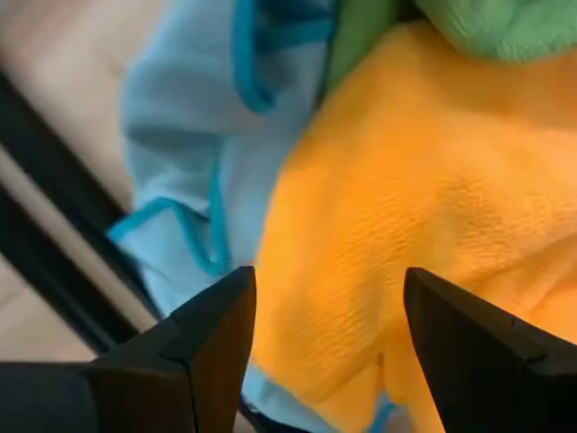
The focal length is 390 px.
Q: Does the surface at (172, 298) or the surface at (341, 191) sit farther from the camera?
A: The surface at (172, 298) sits farther back.
Q: Distance of the orange towel located at (454, 206) from the lens?
A: The camera is 4.8 in from the orange towel located at (454, 206).
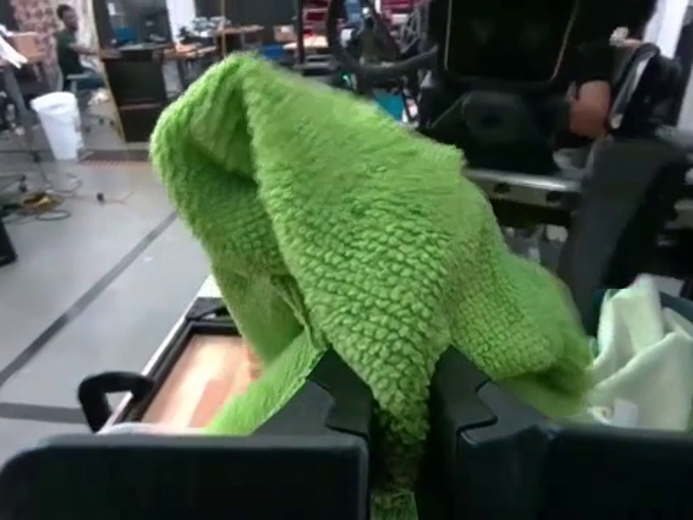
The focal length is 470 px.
Q: Does the surface at (33, 234) or the green towel located at (404, 360) sit farther from the camera?
A: The surface at (33, 234) sits farther back.
Q: Distance of the surface at (337, 344) from the lens?
A: The camera is 3.2 in from the surface at (337, 344).
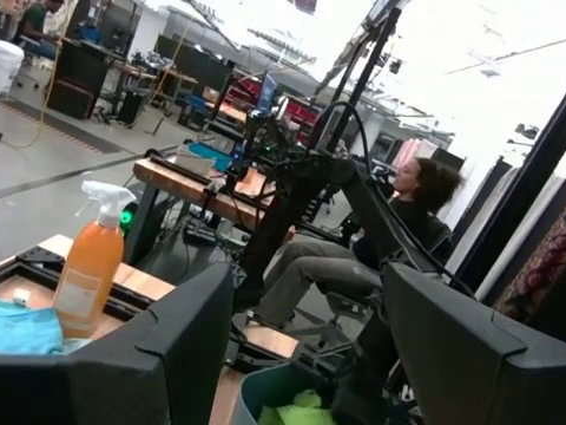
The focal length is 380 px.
Q: Does the surface at (125, 172) or the person located at (341, 270) sit farther from the camera?
A: The surface at (125, 172) sits farther back.
Q: Distance of the surface at (238, 44) from the lens?
A: The camera is 208.1 in from the surface at (238, 44).
